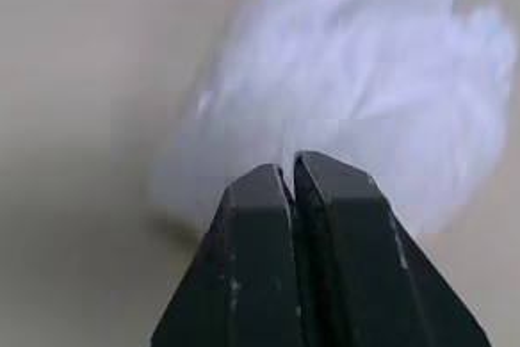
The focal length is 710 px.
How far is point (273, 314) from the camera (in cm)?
6.3
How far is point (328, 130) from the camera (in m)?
0.119
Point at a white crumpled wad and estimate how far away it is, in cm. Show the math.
Pixel: (342, 86)
Endpoints: (192, 92), (507, 105)
Size in the image = sqrt((507 - 192)**2 + (105 - 92)**2) = 315 px
Physical size ~ 5.6 cm
Depth = focal length * physical size / size in the image = 710 * 5.6 / 315 = 12.6 cm
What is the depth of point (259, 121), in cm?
12.0
